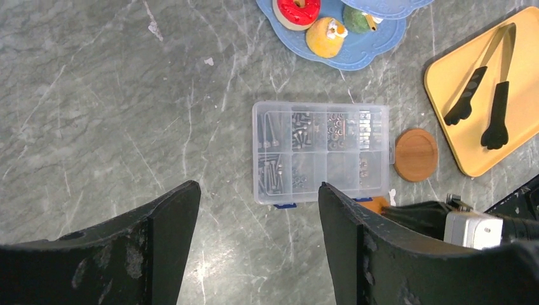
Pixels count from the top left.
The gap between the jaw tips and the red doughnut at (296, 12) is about 31cm.
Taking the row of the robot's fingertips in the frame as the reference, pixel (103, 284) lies below it.
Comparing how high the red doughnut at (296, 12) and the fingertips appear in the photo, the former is higher.
